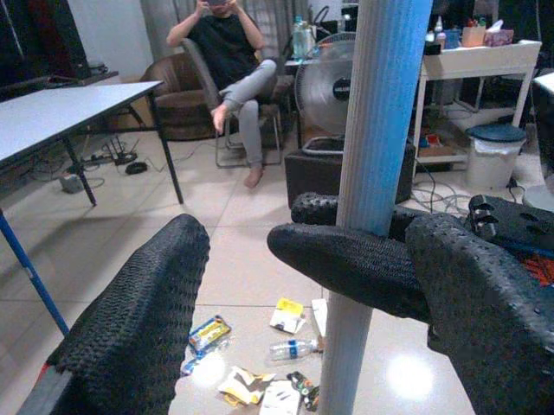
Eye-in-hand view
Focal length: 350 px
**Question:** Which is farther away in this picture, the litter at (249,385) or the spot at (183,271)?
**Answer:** The litter at (249,385)

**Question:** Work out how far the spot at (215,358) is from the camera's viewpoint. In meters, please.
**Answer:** 1.070 m

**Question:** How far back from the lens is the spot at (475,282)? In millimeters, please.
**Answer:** 76 mm

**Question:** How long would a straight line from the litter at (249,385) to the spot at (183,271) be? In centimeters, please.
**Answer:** 102.0 cm

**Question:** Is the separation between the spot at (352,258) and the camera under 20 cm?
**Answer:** Yes

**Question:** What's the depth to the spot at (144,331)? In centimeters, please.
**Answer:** 6.4 cm

